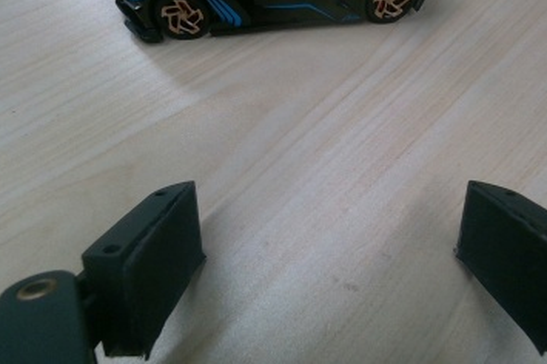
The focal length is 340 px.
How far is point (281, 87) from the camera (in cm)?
13.6
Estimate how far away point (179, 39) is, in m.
0.15
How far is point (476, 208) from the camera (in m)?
0.08
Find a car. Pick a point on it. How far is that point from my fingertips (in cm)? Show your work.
Where the fingertips would meet: pixel (326, 201), depth ≈ 11.4 cm
Car: pixel (181, 16), depth ≈ 14.0 cm
Ahead = object depth - fingertip depth = 14.0 - 11.4 = 2.6 cm
Right of the fingertips ≈ -5.9 cm
Down from the fingertips ≈ -7.6 cm
Straight-line distance = sqrt(ahead^2 + right^2 + down^2) = sqrt(2.6^2 + (-5.9)^2 + (-7.6)^2) = 10.0 cm
